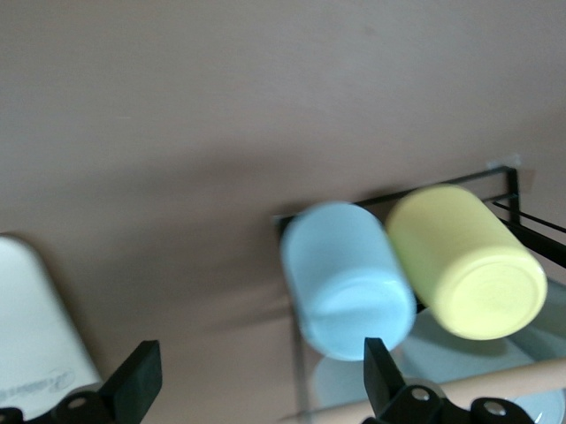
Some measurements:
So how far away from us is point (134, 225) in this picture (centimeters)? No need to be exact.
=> Approx. 32 cm.
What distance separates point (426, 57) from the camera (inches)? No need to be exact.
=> Approx. 11 in.
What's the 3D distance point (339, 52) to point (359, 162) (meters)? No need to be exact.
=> Approx. 0.10 m.
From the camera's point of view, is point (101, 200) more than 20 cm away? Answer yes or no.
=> Yes.
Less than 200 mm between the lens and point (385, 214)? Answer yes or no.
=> No.
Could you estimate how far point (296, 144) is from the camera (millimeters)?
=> Approx. 309 mm.
